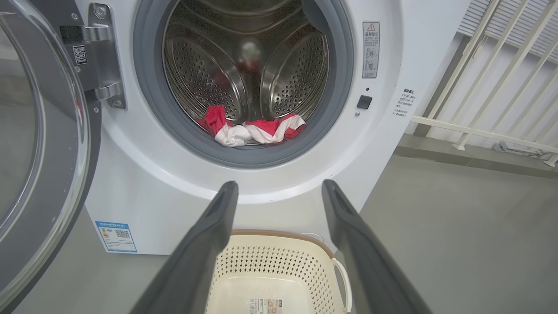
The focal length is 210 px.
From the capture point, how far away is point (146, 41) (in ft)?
0.938

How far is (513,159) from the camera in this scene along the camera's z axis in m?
1.559

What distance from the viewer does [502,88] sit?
130.9 centimetres

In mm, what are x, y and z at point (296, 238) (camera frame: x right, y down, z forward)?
(41, 169, 513)

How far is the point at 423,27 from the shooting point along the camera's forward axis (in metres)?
0.295

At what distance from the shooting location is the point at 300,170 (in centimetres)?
44.1

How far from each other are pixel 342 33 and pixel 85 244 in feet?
2.465

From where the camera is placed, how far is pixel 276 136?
0.444 meters

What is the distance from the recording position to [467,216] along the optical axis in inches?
38.86

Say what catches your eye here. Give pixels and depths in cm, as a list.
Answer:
- door hinge (103, 57): 27.5 cm

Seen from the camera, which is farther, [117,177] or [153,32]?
[117,177]

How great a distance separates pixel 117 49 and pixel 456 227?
1.246m

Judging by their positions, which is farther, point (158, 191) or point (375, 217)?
point (375, 217)

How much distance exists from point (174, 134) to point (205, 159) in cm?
7.1

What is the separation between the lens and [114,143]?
0.344 metres

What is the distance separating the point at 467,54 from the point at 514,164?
94.9 centimetres

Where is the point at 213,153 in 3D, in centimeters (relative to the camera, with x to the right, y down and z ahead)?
(-12.6, -2.9, 40.2)

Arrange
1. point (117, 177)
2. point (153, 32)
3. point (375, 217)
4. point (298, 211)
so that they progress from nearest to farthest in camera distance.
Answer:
point (153, 32) → point (117, 177) → point (298, 211) → point (375, 217)
